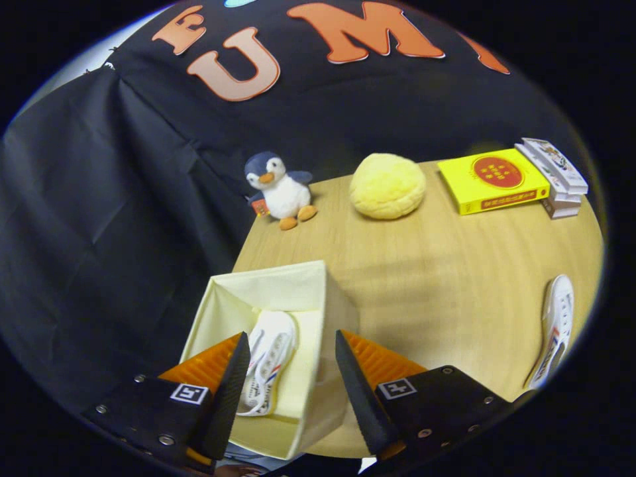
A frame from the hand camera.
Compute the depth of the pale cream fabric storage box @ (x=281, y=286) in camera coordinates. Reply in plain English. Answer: Seen from the camera, the pale cream fabric storage box @ (x=281, y=286) lies at a depth of 28.4 centimetres.
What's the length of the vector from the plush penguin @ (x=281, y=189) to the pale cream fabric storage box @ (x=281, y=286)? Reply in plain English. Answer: As the crow flies, the plush penguin @ (x=281, y=189) to the pale cream fabric storage box @ (x=281, y=286) is 32.6 centimetres.
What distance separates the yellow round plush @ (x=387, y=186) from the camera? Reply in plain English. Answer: Relative to the camera, the yellow round plush @ (x=387, y=186) sits at a depth of 39.9 centimetres.
